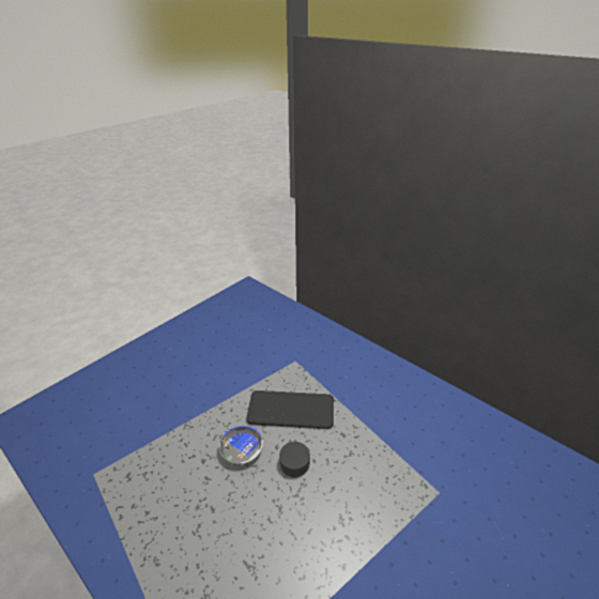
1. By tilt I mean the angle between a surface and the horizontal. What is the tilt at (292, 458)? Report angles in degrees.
0 degrees.
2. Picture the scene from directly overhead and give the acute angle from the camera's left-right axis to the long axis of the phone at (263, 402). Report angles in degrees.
4 degrees.
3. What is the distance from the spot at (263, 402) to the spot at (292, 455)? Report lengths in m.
0.127 m.
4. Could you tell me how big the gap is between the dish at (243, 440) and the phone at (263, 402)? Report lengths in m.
0.016 m.
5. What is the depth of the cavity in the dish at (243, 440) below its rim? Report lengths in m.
0.013 m.
